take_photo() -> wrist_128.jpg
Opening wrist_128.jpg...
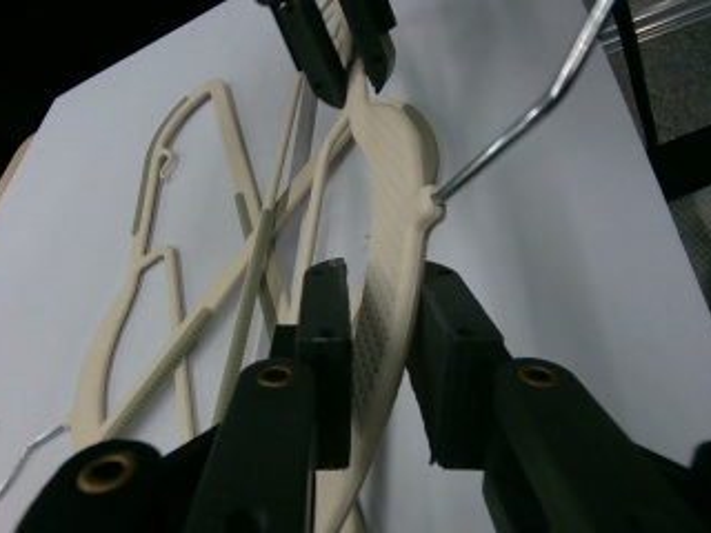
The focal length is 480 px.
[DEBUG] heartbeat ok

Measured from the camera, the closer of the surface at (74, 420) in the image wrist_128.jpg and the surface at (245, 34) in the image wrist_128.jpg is the surface at (74, 420) in the image wrist_128.jpg.
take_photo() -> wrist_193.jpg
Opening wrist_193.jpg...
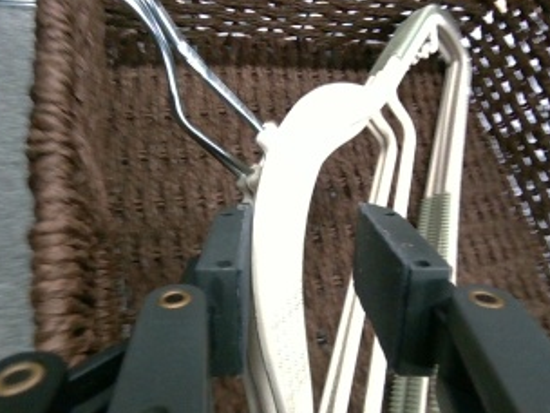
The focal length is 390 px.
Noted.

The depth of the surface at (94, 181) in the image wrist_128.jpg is 36.8cm.
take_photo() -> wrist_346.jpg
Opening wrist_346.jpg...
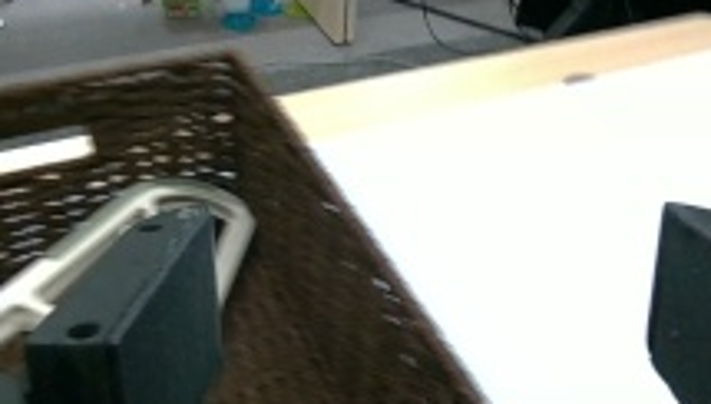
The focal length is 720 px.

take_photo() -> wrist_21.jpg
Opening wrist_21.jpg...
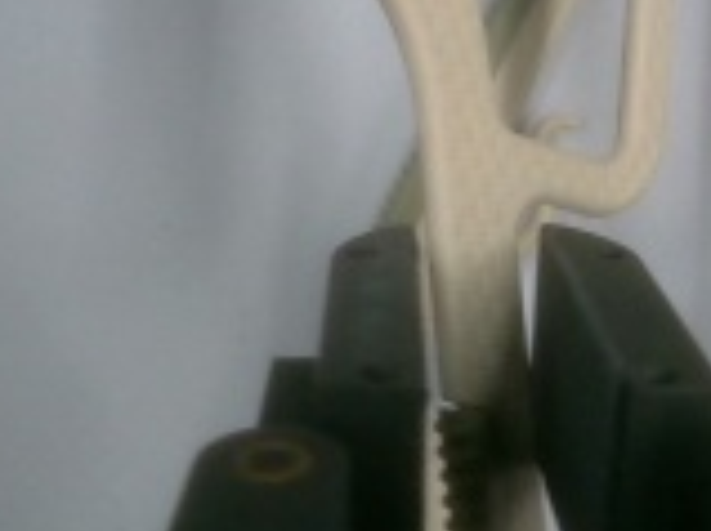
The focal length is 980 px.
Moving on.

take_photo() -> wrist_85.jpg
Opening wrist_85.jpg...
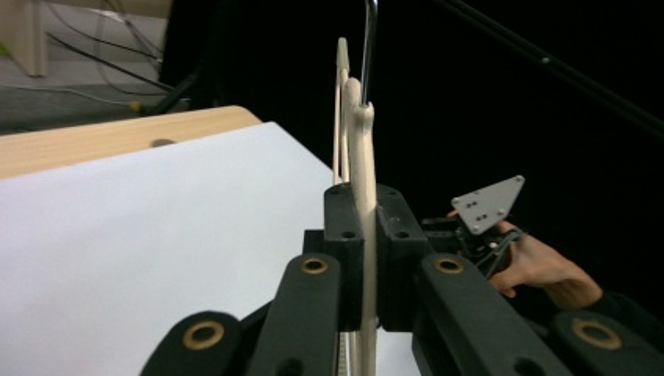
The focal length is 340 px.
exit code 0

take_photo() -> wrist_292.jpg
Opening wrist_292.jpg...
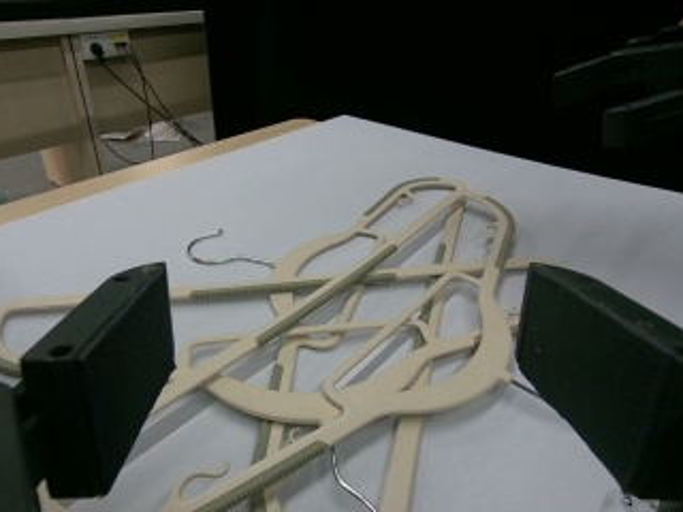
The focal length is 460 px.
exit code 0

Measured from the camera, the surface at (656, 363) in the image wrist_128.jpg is 13.8cm away.
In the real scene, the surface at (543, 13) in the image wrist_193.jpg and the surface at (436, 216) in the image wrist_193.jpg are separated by 13.6cm, point to point.
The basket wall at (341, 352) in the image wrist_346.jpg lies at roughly 34.0cm from the camera.
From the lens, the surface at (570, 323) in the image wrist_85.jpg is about 5.6cm away.
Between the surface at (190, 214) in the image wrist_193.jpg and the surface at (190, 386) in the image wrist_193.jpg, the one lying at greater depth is the surface at (190, 214) in the image wrist_193.jpg.
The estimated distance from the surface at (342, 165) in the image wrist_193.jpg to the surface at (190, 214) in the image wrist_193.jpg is 9.5cm.
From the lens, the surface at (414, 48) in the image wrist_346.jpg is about 196.8cm away.
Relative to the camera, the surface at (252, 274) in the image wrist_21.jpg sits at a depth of 15.5cm.
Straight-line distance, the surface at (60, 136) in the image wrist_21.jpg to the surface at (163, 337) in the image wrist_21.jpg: 3.7cm.
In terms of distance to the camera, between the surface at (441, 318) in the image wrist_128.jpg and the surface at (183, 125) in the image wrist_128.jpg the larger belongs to the surface at (183, 125) in the image wrist_128.jpg.
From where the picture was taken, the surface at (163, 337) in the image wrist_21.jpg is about 15.4cm away.
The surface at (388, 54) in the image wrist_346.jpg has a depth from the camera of 192.9cm.
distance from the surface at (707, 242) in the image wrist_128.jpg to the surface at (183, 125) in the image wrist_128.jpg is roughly 31.8cm
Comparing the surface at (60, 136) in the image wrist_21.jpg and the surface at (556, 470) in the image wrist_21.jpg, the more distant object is the surface at (60, 136) in the image wrist_21.jpg.
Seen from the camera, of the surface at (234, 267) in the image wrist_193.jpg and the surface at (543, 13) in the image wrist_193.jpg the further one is the surface at (543, 13) in the image wrist_193.jpg.
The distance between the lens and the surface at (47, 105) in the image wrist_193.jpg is 8.2cm.
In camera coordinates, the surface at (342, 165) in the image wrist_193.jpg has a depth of 23.6cm.
